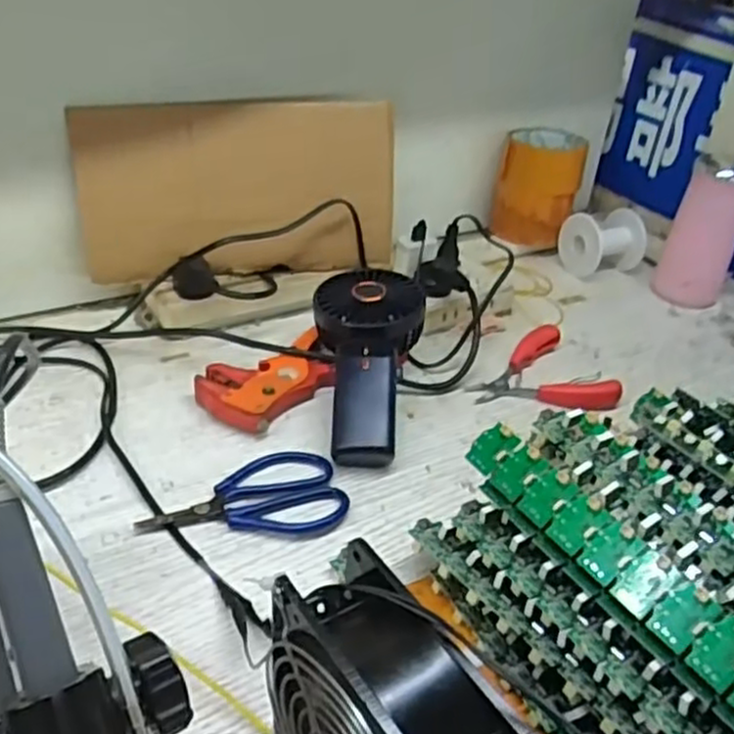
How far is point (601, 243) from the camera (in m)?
0.754
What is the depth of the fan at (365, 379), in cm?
56.4
